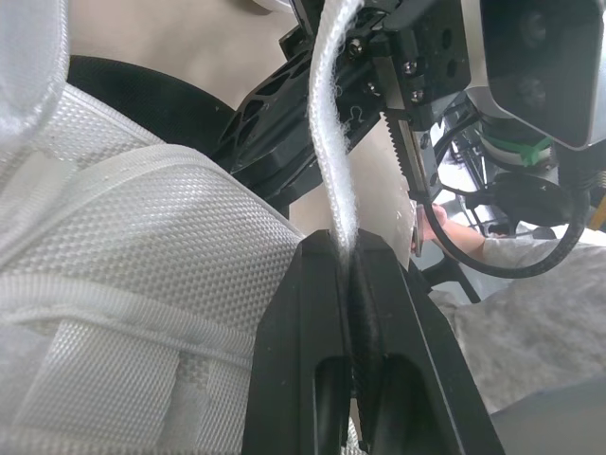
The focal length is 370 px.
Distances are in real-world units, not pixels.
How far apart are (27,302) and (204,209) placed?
3.6 centimetres

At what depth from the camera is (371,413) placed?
0.06 metres

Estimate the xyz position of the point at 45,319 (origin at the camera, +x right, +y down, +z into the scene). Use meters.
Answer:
(-0.043, 0.016, 0.061)

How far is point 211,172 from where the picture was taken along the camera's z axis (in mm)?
92

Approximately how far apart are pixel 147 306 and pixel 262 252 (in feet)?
0.10

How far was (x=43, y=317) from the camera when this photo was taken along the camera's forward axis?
0.199ft

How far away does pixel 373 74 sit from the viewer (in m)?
0.12

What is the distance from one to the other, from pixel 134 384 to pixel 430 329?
0.05 meters

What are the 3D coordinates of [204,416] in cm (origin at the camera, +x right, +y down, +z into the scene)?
(-2.0, 3.8, 7.3)

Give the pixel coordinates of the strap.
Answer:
[333,113]

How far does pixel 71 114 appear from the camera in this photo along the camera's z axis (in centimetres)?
8.3

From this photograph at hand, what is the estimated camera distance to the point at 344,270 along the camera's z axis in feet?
0.26

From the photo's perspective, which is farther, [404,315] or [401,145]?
[401,145]

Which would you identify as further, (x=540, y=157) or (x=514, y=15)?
(x=540, y=157)

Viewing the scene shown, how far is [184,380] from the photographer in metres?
0.07

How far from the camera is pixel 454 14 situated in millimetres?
110

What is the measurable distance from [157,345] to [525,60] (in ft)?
0.37

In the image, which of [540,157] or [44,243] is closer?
[44,243]
